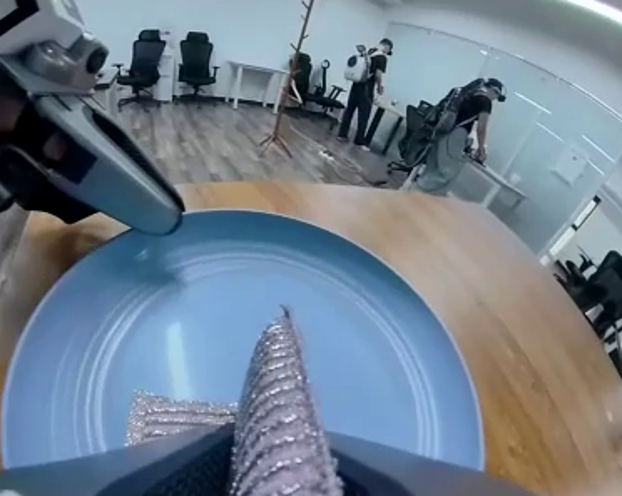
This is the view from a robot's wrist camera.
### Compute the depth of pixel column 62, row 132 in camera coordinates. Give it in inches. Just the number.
3.3

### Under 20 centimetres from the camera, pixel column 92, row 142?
yes

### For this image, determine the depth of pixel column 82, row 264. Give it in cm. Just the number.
10.5

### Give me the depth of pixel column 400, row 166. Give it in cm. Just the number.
339.9

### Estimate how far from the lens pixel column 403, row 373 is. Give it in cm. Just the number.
16.1

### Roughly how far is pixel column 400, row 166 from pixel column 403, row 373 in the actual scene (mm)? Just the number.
3619

